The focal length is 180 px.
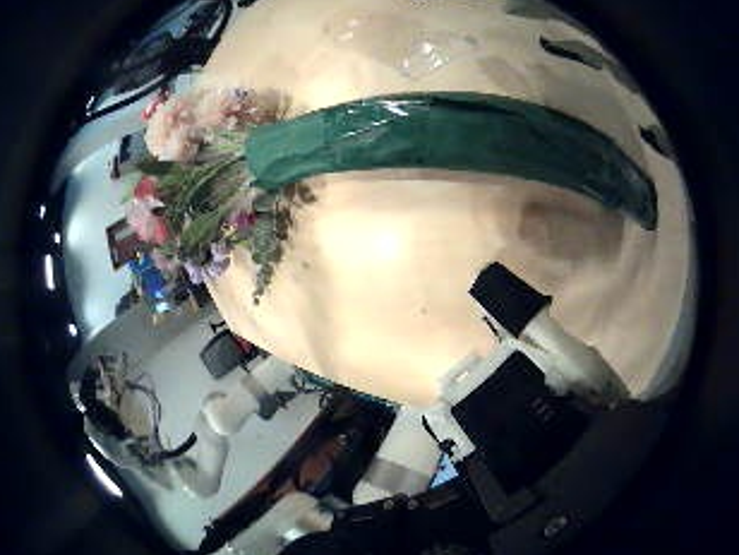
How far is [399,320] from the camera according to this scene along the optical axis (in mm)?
162

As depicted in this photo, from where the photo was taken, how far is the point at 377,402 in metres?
0.361

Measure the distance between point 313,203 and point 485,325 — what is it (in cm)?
17.6

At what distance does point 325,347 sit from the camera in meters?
0.254

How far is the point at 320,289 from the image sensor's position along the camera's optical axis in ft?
0.649

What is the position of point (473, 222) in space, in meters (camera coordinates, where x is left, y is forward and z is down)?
(-0.064, 0.098, -0.033)

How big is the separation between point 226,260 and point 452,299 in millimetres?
259

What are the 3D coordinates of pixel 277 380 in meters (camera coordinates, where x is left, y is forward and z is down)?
(0.275, 0.459, 0.310)

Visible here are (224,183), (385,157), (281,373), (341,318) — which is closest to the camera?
(385,157)

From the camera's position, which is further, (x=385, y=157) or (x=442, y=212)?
(x=442, y=212)

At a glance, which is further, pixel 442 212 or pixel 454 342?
pixel 454 342

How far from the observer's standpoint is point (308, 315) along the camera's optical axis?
0.237 metres

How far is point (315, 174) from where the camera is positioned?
0.097m

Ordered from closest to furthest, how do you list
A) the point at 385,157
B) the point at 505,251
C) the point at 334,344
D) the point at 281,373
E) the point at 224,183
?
1. the point at 385,157
2. the point at 505,251
3. the point at 224,183
4. the point at 334,344
5. the point at 281,373

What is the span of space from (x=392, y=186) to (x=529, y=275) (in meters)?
0.108

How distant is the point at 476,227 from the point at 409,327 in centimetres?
10.2

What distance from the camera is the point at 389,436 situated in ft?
0.774

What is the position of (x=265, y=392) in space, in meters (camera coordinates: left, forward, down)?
(0.299, 0.420, 0.334)

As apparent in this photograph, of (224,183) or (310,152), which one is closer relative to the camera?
(310,152)

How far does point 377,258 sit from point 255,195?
11.3 centimetres

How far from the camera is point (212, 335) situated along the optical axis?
197.3cm

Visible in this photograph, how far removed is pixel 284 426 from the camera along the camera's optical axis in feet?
4.392

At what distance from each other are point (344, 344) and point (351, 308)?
0.227 ft
